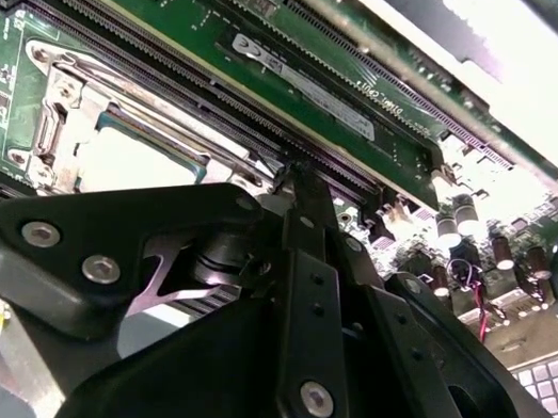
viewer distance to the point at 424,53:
5.8 cm
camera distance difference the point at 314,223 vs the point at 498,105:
6.4 cm
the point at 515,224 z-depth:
16.5 cm
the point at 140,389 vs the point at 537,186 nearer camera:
the point at 140,389
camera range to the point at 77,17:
13.0 cm
